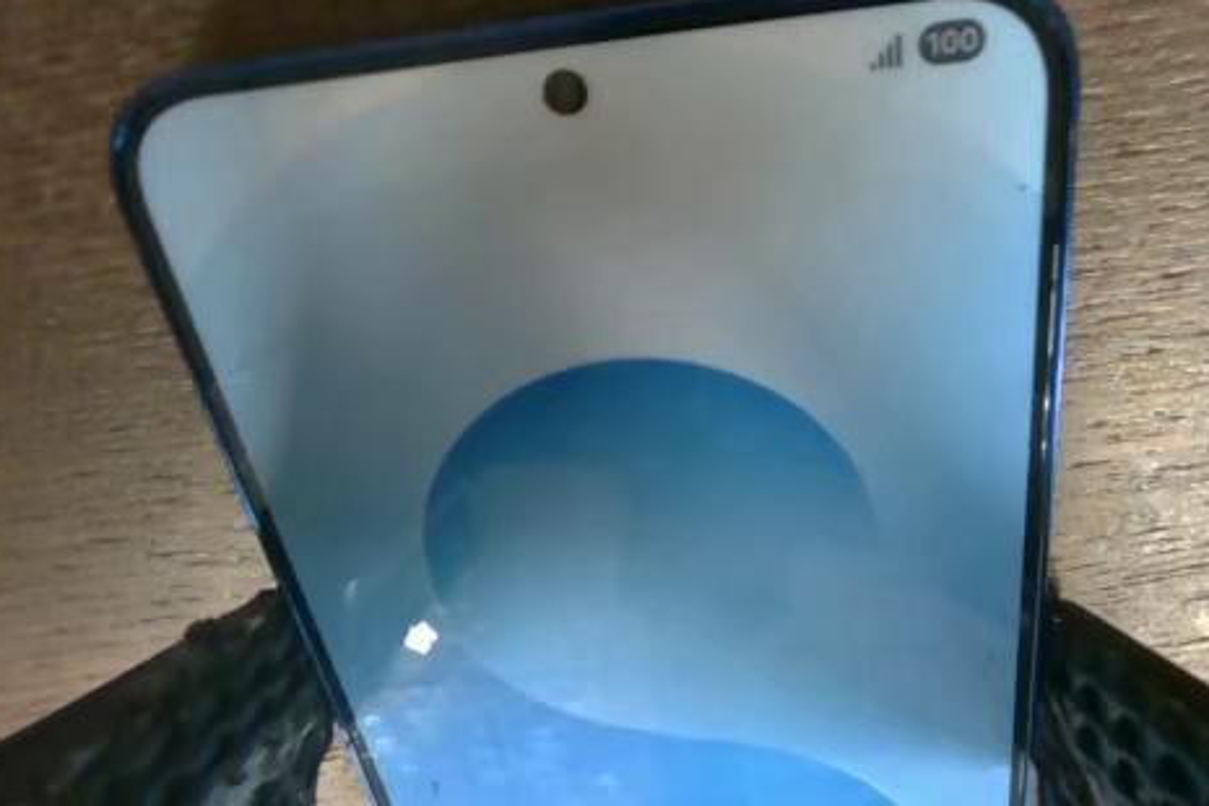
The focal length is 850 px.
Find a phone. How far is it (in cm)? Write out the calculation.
Location: (607, 271)
Edges: (201, 386), (1059, 386)
Span in pixels = 1059 - 201 = 858 px
Real span ≈ 7.6 cm
Depth = focal length * real span / span in pixels = 850 * 7.6 / 858 = 7.5 cm
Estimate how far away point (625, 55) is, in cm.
6.2
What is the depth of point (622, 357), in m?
0.072
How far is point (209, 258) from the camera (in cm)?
7.0
